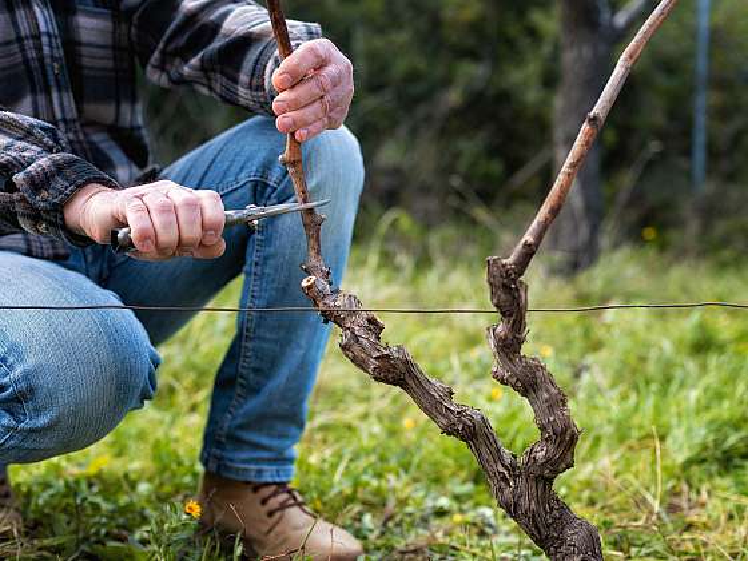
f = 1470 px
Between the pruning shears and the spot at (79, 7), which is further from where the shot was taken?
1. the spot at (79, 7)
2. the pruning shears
1
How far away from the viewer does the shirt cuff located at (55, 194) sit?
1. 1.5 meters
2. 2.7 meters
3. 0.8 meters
1
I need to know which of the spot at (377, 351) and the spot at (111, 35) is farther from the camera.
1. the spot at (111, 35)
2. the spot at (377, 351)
1
